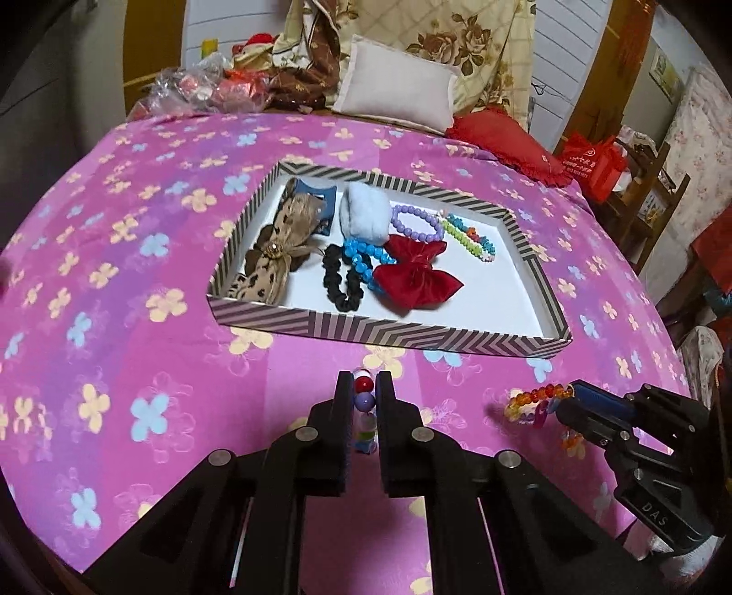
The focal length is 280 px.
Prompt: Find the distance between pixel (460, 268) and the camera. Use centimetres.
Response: 30.5cm

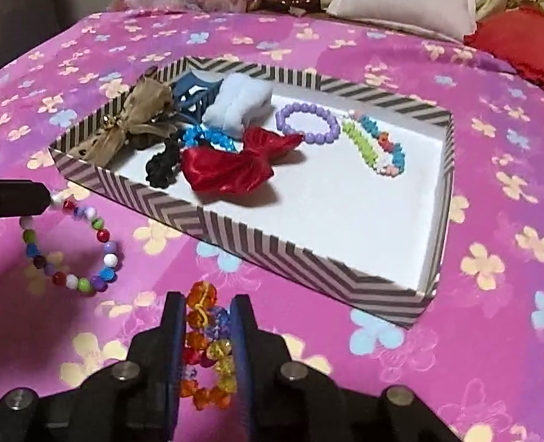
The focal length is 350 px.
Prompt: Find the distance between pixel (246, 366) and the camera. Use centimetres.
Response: 8.2cm

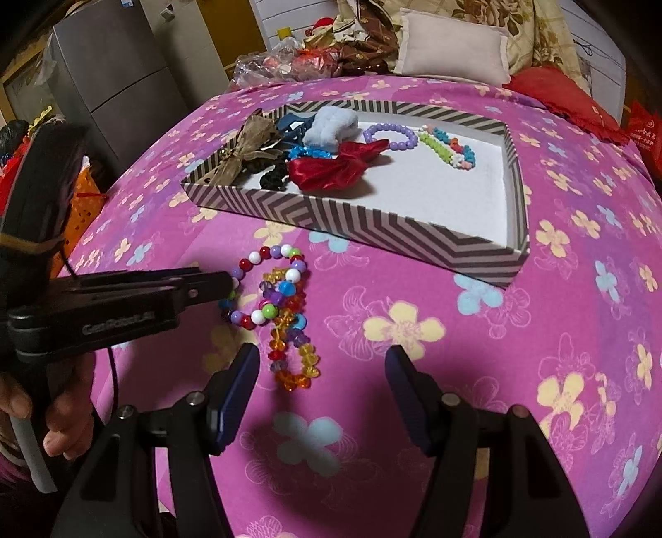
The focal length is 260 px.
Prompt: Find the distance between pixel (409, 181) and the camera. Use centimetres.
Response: 21.0cm

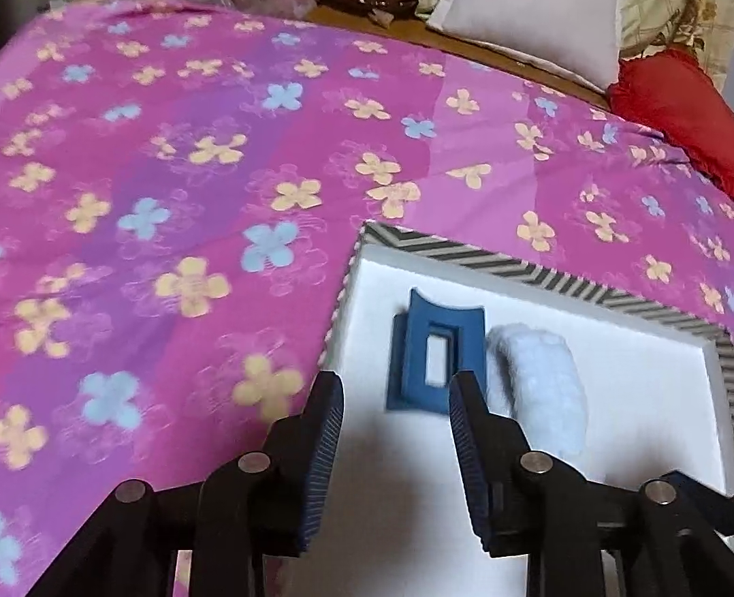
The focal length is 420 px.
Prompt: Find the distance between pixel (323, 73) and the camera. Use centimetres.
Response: 41.5cm

